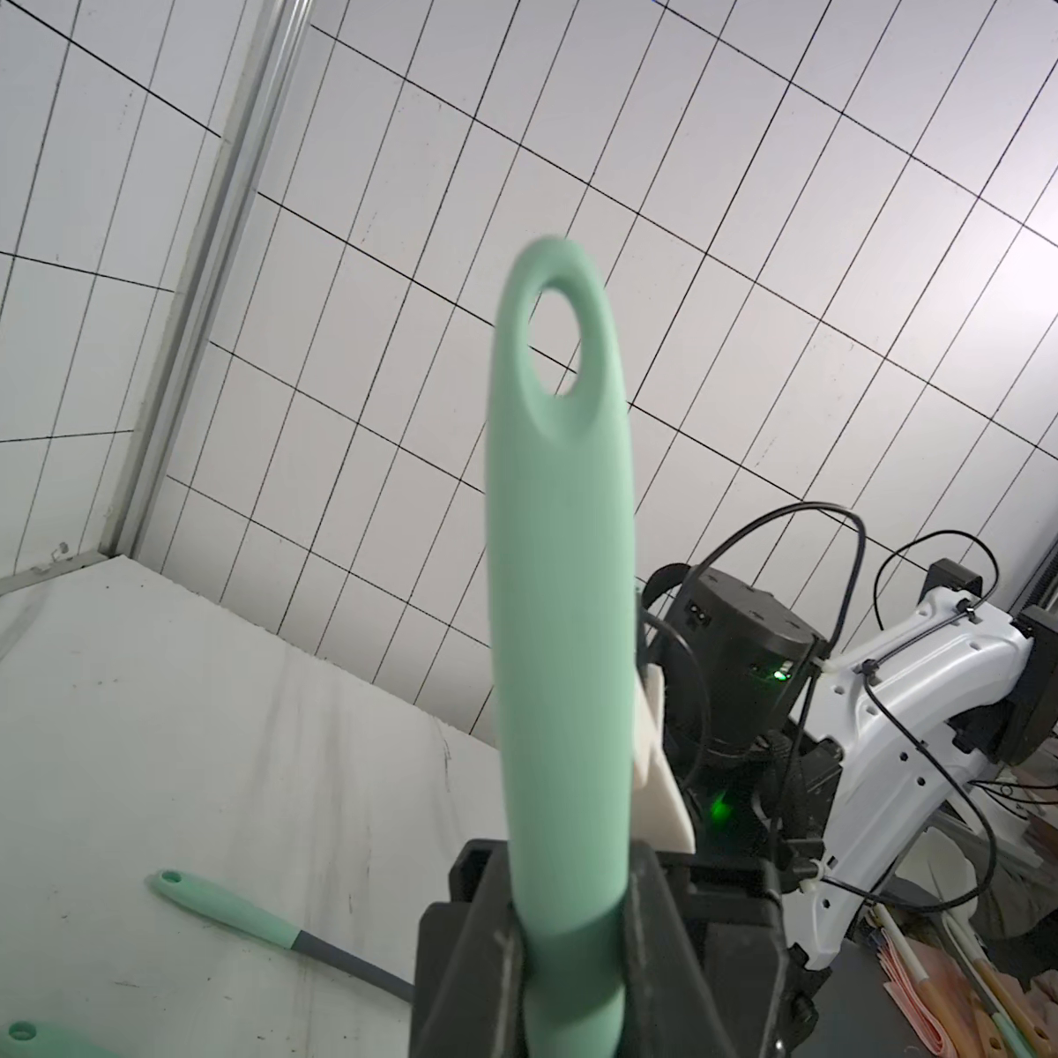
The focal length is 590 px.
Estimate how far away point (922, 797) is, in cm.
39.7
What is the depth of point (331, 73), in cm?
61.2
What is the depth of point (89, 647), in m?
0.545
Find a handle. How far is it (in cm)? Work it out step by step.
Position in the image: (204, 897)
Edges: (152, 875), (295, 936)
Span in pixels = √((295 − 152)² + (936 − 875)²) = 155 px
Physical span ≈ 10.4 cm
Distance = focal length × physical span ÷ span in pixels = 590 × 10.4 ÷ 155 = 39.6 cm
